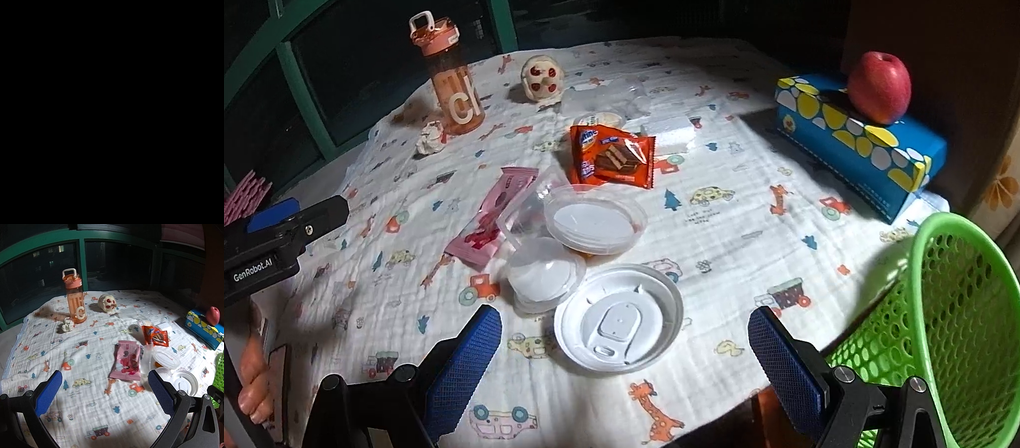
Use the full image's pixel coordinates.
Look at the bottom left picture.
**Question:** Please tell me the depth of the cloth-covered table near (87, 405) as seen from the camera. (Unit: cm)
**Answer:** 20.2 cm

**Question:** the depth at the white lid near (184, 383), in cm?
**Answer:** 23.2 cm

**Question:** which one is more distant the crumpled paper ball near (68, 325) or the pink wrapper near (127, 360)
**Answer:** the crumpled paper ball

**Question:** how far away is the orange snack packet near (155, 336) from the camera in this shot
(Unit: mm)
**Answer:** 351 mm

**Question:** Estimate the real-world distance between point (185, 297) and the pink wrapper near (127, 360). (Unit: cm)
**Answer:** 72.2 cm

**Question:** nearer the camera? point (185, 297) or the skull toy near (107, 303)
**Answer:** the skull toy near (107, 303)

